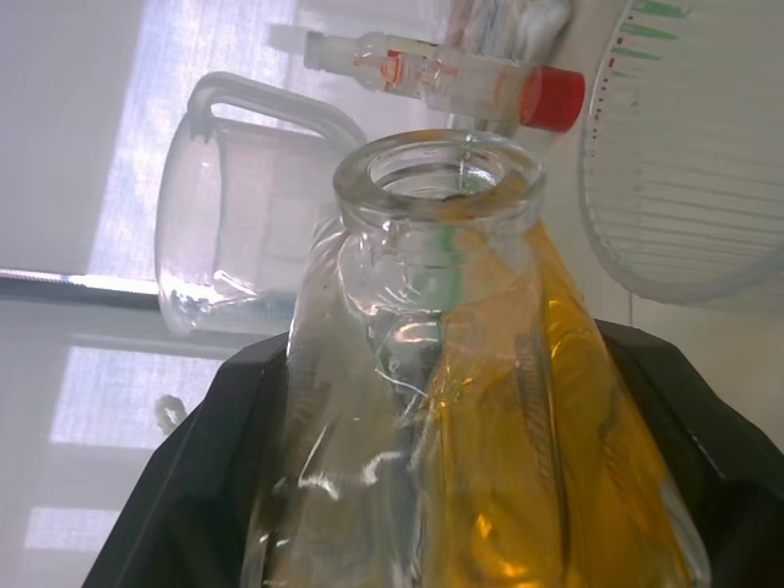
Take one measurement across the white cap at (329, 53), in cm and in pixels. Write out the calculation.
Physical size ≈ 3.9 cm
Edge pixels: (327, 71), (333, 35)
Size in the image = √((333 - 327)² + (71 - 35)²) = 36 px
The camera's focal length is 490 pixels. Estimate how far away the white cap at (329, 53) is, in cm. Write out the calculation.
Distance from the camera = focal length · physical size / size in the image = 490 · 3.9 / 36 = 53.1 cm
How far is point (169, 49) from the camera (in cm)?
73.4
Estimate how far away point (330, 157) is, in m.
0.360
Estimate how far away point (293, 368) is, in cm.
7.9
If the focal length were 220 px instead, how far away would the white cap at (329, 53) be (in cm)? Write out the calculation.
Distance from the camera = focal length · physical size / size in the image = 220 · 3.9 / 36 = 23.8 cm
